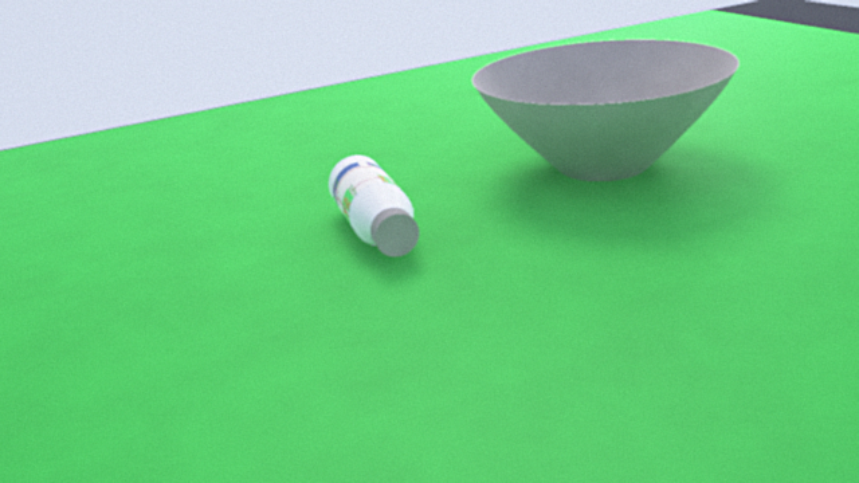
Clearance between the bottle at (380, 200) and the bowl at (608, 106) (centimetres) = 9.4
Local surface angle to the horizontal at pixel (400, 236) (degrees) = 90
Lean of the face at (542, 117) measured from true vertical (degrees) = 32
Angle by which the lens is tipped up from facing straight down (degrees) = 65
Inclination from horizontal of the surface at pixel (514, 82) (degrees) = 55
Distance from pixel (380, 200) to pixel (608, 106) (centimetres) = 16.5
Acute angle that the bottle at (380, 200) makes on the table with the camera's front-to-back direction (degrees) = 16
